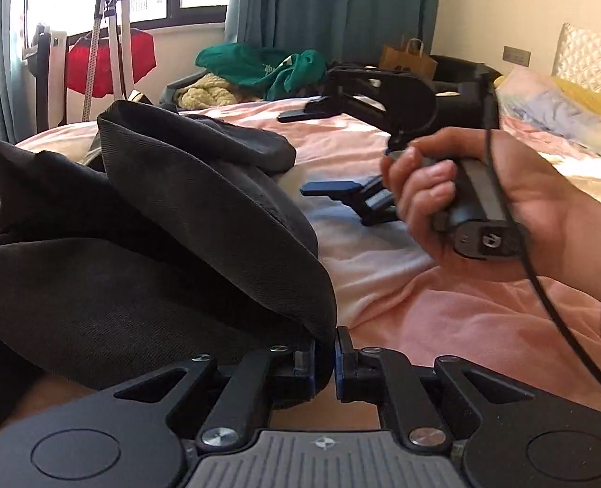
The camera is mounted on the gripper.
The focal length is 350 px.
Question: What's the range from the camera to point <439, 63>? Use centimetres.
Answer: roughly 176.0 cm

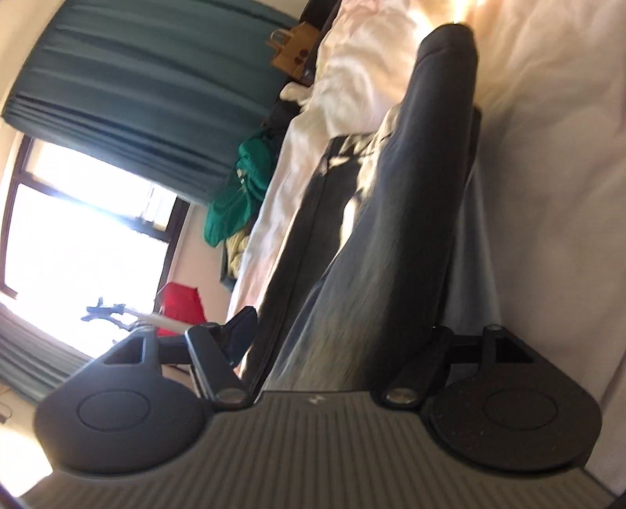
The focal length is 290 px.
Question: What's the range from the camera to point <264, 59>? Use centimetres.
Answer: roughly 145.4 cm

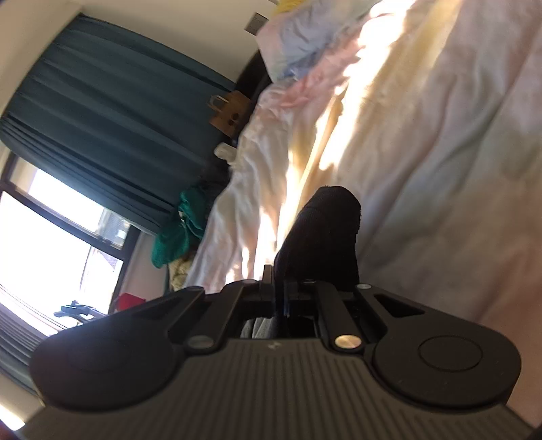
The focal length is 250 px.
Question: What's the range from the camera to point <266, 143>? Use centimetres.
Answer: roughly 58.2 cm

